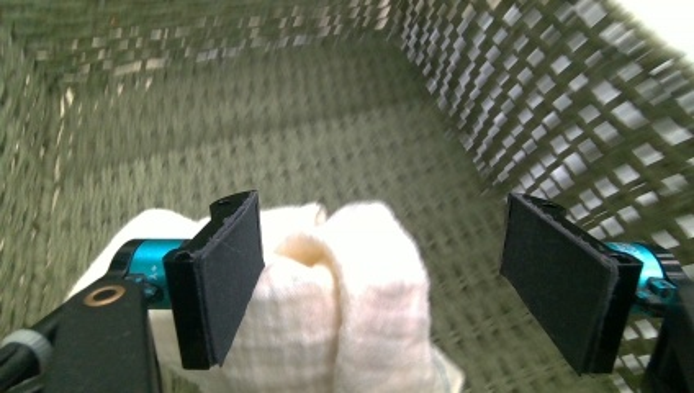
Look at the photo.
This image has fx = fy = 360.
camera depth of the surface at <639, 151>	13.0 cm.
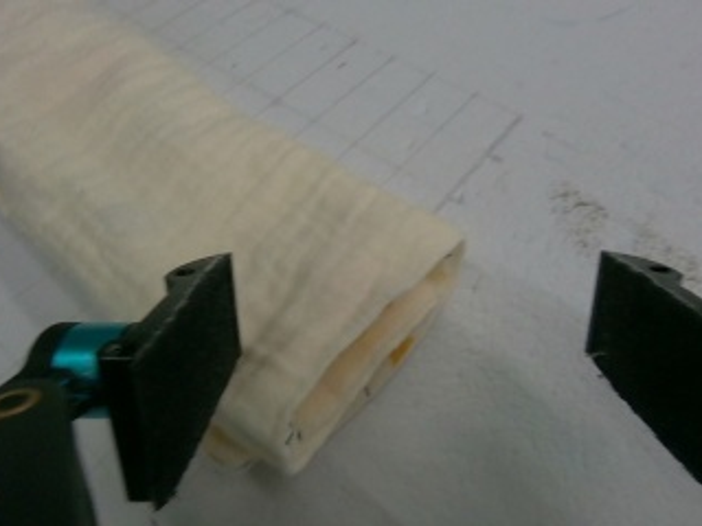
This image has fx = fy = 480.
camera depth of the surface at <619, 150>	16.2 cm.
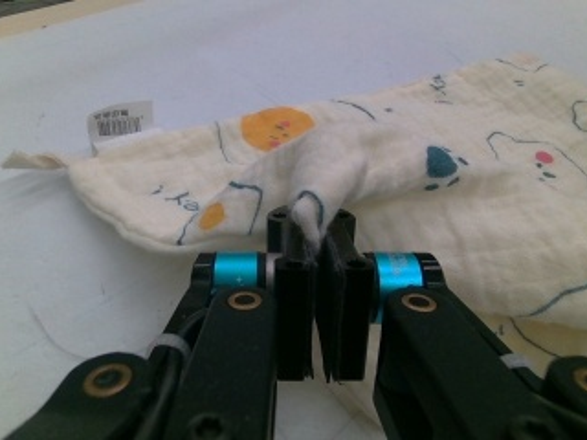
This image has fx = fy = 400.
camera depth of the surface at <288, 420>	11.7 cm.
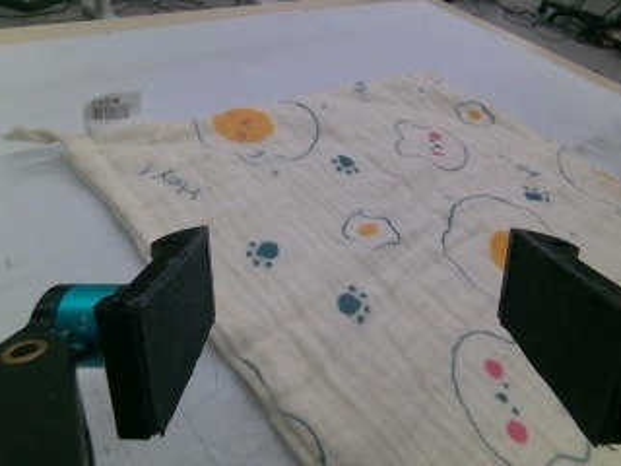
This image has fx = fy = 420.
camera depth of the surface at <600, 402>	6.6 cm.
